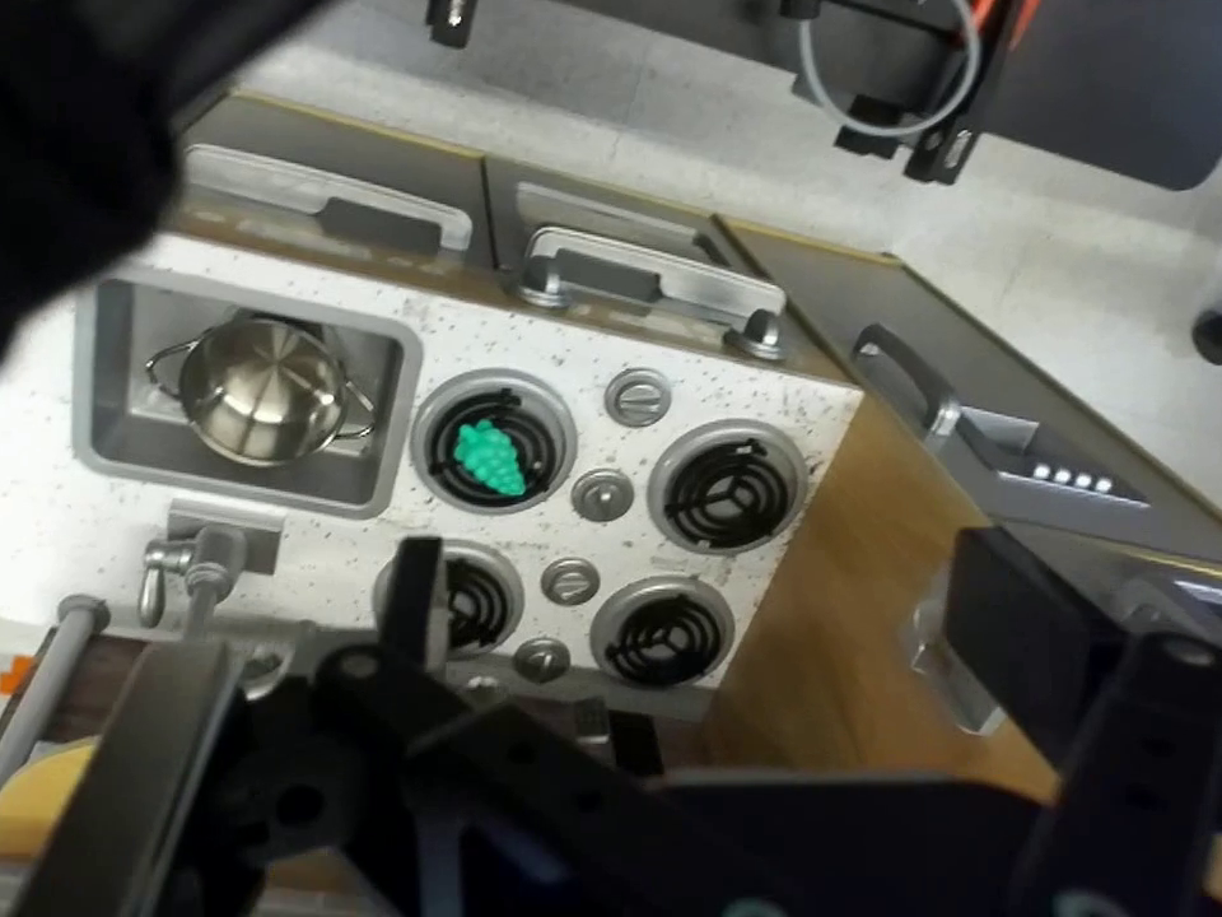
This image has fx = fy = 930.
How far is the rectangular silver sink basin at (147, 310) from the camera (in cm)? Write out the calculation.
Real span ~ 24.7 cm
Edges: (75, 362), (406, 422)
Apparent span = sqrt((406 - 75)**2 + (422 - 362)**2) = 336 px
Distance from the camera = focal length * real span / apparent span = 930 * 24.7 / 336 = 68.4 cm
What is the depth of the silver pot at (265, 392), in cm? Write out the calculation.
Real span ~ 12.8 cm
Edges: (235, 318), (284, 463)
Apparent span = sqrt((284 - 235)**2 + (463 - 318)**2) = 153 px
Distance from the camera = focal length * real span / apparent span = 930 * 12.8 / 153 = 77.8 cm
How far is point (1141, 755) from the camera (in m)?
0.087
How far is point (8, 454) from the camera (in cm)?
73.2
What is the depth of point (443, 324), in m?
0.697
